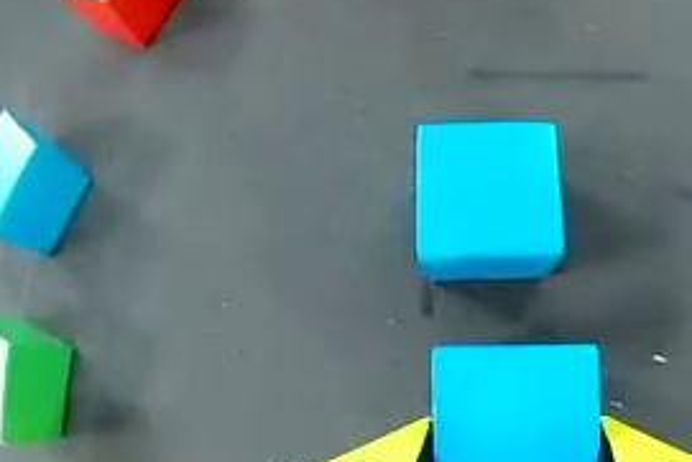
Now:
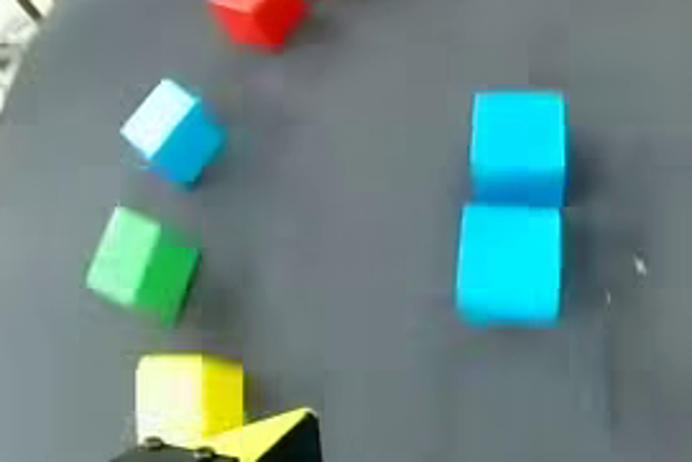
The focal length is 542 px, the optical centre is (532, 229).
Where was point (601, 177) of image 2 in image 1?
[605, 221]
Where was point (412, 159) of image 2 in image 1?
[331, 203]
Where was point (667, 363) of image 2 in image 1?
out of view
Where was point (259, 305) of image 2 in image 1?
[152, 419]
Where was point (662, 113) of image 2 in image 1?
[684, 120]
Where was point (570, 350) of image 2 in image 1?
out of view
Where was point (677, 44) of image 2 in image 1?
out of view
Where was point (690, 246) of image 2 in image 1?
out of view
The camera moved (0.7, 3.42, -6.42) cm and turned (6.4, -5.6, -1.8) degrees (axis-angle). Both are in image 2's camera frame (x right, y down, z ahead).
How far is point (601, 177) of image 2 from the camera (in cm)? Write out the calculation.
Match in image 1: (605, 221)
Lens distortion: small
With the camera's turn undone = (605, 221) rotated by (-6.4, 5.6, 1.8) degrees = (660, 285)
Parallax in y = 285 - 177 = 108 px
Pixels from centre = 285 - 229 = 56 px
Depth = (focal length · move down - pixels from centre · move ahead) / parallax = (542 · 3.42 - 56 · (-6.42)) / 108 = (1853.64 - (-359.52)) / 108 = 2213.16 / 108 = 20.5 cm
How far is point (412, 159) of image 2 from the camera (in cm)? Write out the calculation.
Match in image 1: (331, 203)
Lens distortion: too large to triangulate
Depth by eye ≈ 20.5 cm
